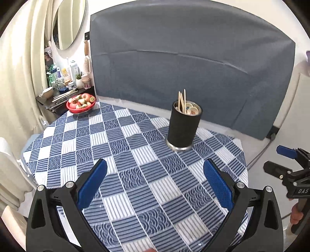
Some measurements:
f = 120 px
Input: How far is the blue-and-white chequered tablecloth at <134, 155> from where the picture was taken?
Output: approx. 42.0 cm
Input: How far off is the grey-blue panel at <184, 58> from the blue-and-white chequered tablecloth at <134, 155>?
Output: approx. 46.4 cm
Input: I'm trying to tell which is farther from the camera, the spot at <90, 159> or the spot at <106, 124>.
Output: the spot at <106, 124>
Input: How far would I have to move to get from the spot at <124, 82> to the spot at <158, 178> in a straight line?
Output: approx. 53.0 cm
Input: Find the distance between the spot at <90, 159> and the spot at <129, 200>.
Output: approx. 22.2 cm
Input: is the spot at <149, 216> closer than 40 cm to the camera
Output: yes
Input: If I'm looking through this camera, how far away is the grey-blue panel at <184, 58>?
Output: approx. 46.7 cm
